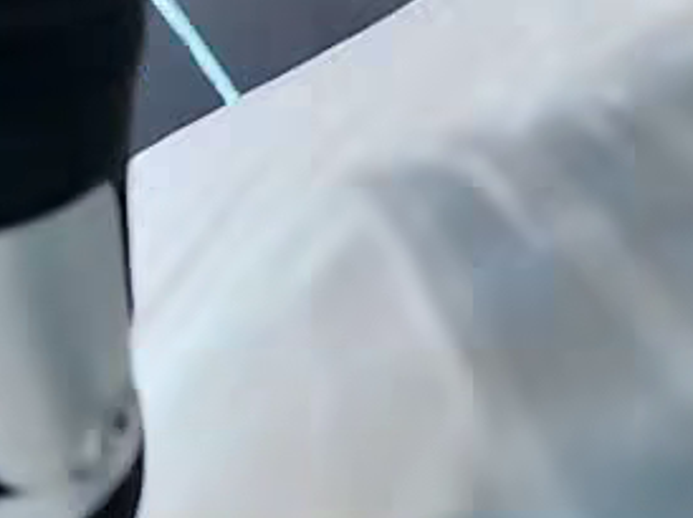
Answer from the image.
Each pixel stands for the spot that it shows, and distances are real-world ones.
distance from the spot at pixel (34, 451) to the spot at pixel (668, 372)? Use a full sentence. Measured in 3D, the distance from the spot at pixel (34, 451) to the spot at pixel (668, 372) is 96 mm.
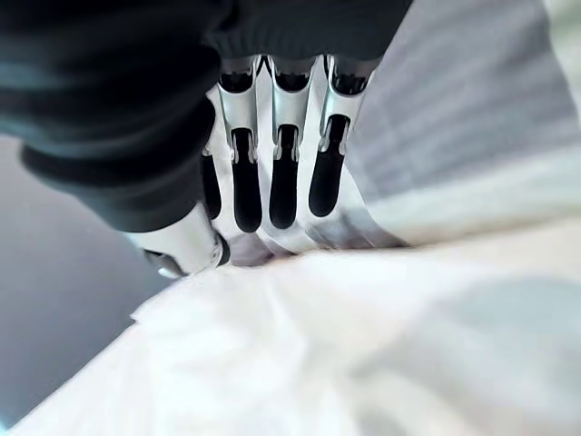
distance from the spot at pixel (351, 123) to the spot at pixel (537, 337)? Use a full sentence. Measured in 3D, the distance from the spot at pixel (351, 123) to the spot at pixel (537, 337) is 182 mm.
